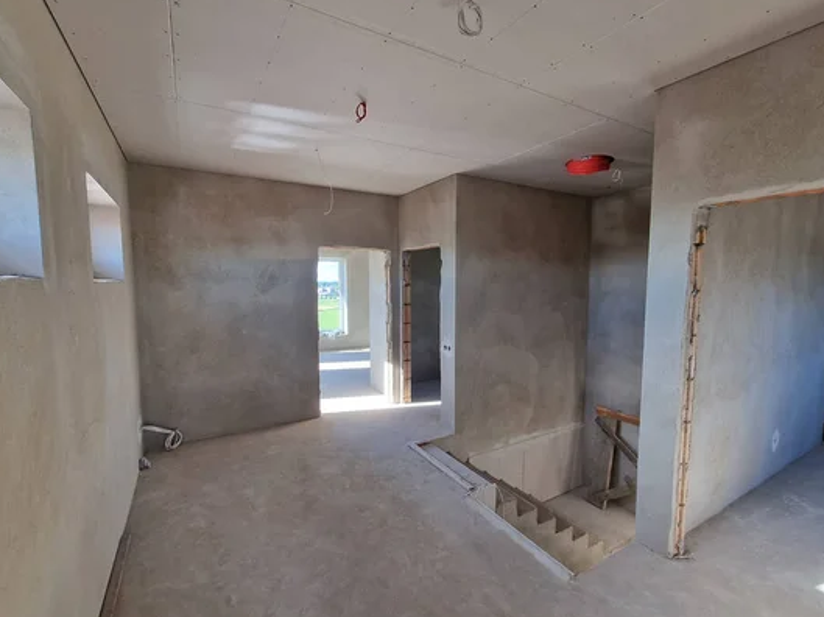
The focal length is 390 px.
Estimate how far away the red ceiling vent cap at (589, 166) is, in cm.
318.9
